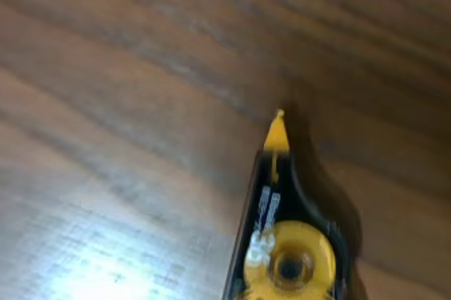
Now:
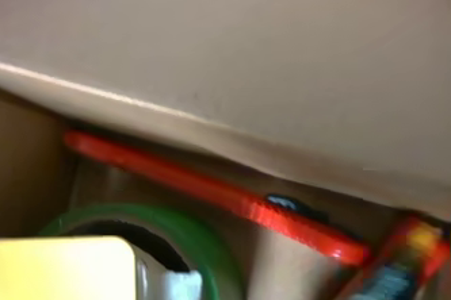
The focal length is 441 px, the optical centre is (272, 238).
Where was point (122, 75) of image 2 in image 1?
out of view
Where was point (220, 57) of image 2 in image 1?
out of view
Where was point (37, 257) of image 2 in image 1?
out of view
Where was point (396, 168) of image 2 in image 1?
out of view
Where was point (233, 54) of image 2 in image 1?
out of view
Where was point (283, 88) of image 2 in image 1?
out of view
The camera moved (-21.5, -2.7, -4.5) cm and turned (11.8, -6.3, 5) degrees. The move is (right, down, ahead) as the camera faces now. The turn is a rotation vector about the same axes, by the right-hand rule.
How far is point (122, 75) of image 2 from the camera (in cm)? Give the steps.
Same point in image 1: out of view, so can't triangulate
Depth: about 12.3 cm
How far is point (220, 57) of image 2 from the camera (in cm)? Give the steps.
Same point in image 1: out of view, so can't triangulate
Depth: about 13.0 cm
